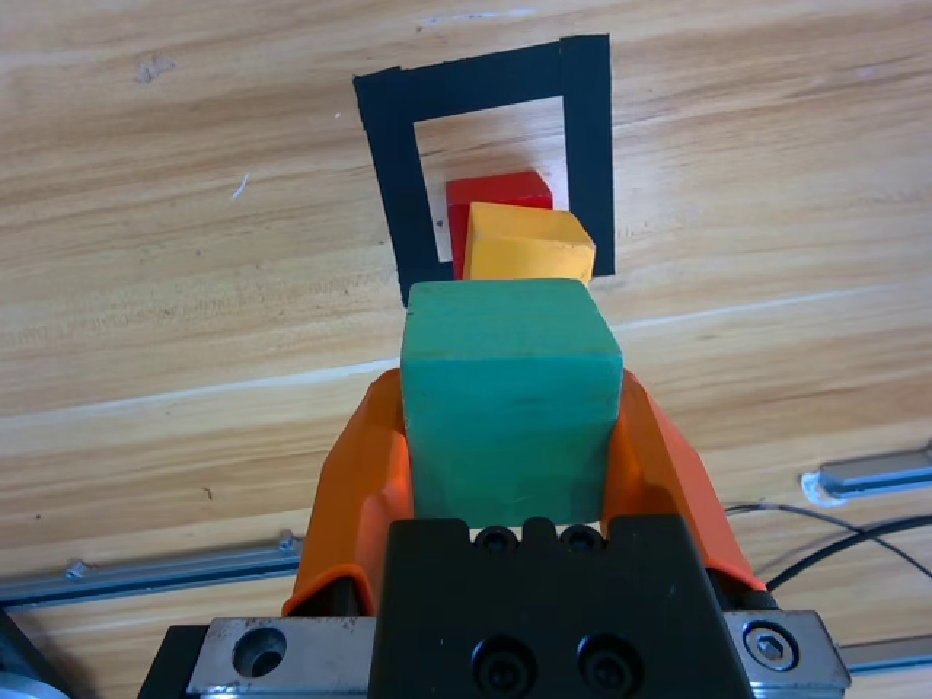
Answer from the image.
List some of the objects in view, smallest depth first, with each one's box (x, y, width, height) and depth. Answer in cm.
yellow cube: [463, 202, 133, 81]; 18.0 cm
red cube: [446, 170, 107, 110]; 22.6 cm
metal rail: [0, 530, 303, 79]; 34.9 cm

